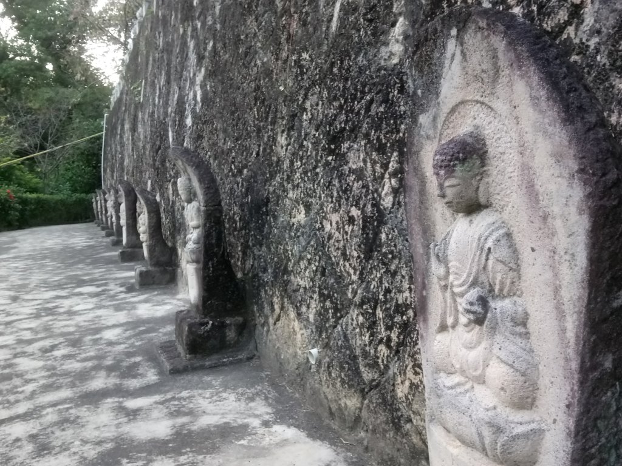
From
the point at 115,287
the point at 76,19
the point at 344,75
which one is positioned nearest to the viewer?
the point at 344,75

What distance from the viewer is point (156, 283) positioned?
6.59 metres

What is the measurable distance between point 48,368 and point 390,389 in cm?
268

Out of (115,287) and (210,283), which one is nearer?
(210,283)

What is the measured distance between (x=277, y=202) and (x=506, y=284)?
2185mm

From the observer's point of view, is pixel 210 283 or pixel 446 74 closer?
pixel 446 74

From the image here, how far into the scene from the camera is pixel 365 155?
2486 mm

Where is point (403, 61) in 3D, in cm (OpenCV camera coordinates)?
(37, -69, 228)

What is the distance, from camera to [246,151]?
3.99 m

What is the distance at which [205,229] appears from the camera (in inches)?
157

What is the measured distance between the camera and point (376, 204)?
242cm

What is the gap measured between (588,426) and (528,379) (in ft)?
0.52

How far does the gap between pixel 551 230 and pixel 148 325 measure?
4.21m

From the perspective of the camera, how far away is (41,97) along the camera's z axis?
70.4 ft

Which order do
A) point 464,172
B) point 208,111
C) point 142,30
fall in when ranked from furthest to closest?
point 142,30, point 208,111, point 464,172

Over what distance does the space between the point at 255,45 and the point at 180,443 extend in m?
2.61

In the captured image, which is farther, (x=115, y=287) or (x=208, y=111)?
(x=115, y=287)

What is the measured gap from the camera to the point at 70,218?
2025cm

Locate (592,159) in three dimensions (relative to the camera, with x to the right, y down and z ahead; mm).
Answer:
(596, -156, 1194)

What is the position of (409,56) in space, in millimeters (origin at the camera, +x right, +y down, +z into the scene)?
(387, -696, 2223)

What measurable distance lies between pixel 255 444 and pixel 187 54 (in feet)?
14.9

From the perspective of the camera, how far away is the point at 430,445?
5.76 feet

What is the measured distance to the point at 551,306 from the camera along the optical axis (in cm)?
131
